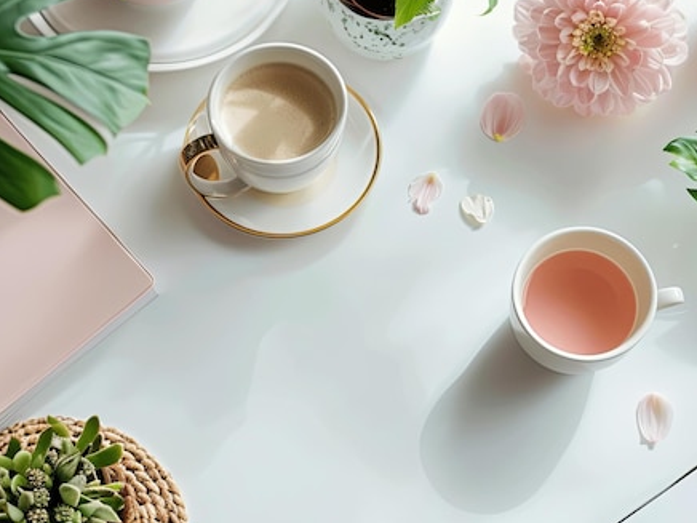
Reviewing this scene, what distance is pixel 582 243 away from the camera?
0.91 metres

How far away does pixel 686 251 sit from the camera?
974mm

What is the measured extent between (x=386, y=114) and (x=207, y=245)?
0.21 metres

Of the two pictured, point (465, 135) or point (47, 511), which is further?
point (465, 135)

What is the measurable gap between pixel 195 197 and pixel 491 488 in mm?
378

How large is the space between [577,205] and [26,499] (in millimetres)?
552

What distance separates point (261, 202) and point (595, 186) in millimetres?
317

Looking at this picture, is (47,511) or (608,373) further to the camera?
(608,373)

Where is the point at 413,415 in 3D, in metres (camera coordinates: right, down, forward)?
(0.06, 0.14, 0.92)

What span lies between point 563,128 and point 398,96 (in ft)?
0.53

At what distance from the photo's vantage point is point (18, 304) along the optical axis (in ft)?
2.99

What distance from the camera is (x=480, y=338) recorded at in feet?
3.11

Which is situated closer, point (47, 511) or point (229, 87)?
point (47, 511)

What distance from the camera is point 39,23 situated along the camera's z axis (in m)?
1.00

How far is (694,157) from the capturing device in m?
0.90

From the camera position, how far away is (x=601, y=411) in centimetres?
93

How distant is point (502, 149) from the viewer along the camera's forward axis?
100 cm

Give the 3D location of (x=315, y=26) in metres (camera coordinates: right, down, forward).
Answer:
(-0.03, -0.23, 1.03)

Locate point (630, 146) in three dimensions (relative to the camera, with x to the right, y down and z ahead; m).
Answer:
(0.27, -0.11, 1.00)

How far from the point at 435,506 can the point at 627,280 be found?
10.2 inches

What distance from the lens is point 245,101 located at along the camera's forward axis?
927 mm
